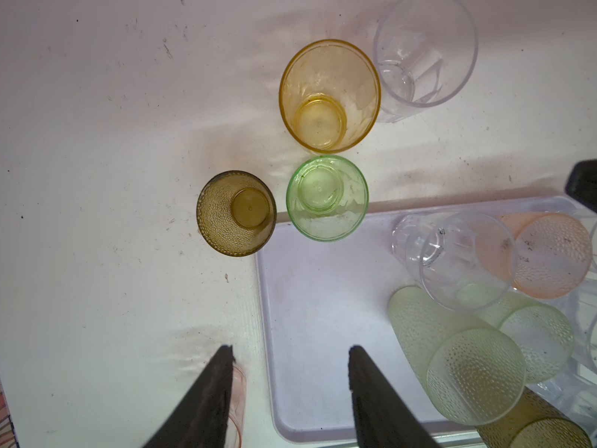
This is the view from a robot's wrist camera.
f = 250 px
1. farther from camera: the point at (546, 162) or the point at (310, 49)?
the point at (546, 162)
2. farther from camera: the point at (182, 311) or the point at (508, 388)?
the point at (182, 311)
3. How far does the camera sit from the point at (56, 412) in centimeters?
32.7 cm
